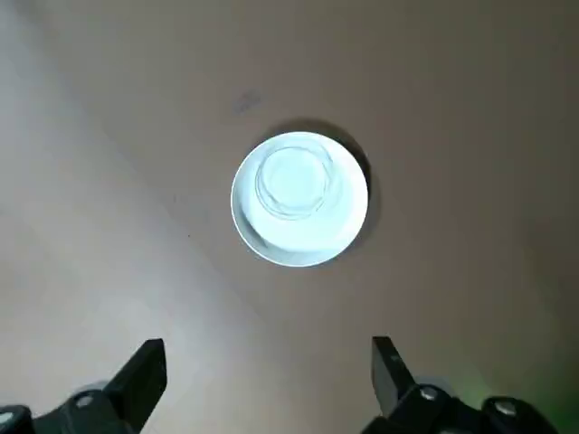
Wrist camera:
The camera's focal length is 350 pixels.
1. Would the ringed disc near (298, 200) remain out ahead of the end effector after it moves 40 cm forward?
No
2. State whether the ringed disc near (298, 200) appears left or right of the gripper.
right
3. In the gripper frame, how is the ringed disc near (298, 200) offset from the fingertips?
Right by 1.9 cm, up by 4.1 cm and forward by 33.6 cm
